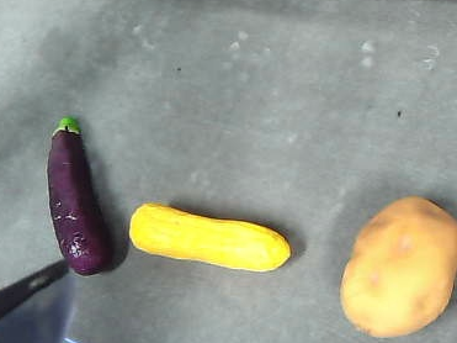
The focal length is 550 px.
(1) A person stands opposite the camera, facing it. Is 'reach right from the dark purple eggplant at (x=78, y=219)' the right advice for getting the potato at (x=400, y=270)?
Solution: no
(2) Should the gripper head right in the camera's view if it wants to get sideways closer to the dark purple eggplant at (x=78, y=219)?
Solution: no
